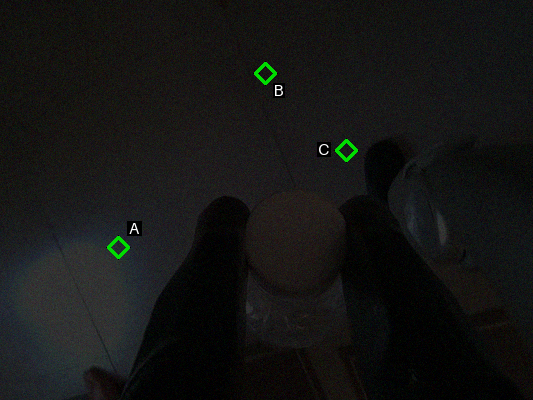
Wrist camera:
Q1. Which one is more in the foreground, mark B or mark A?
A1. Mark B

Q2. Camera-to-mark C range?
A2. About 618 millimeters

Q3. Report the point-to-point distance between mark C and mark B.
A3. About 205 millimeters

